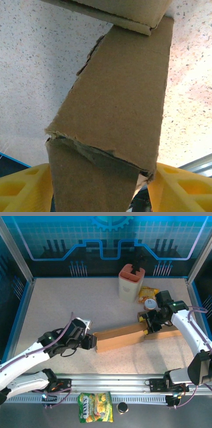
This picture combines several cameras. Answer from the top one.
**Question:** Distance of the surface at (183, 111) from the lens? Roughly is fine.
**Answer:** 10in

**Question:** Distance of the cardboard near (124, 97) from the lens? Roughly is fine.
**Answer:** 4in

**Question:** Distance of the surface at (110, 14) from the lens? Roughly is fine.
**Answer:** 5in

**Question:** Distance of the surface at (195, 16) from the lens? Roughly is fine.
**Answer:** 7in

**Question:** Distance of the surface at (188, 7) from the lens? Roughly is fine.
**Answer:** 6in

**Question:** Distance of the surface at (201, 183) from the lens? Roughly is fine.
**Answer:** 3in

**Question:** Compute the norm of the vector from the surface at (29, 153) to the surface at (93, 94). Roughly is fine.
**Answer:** 24in

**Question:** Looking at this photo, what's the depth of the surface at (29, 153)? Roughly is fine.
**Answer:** 24in

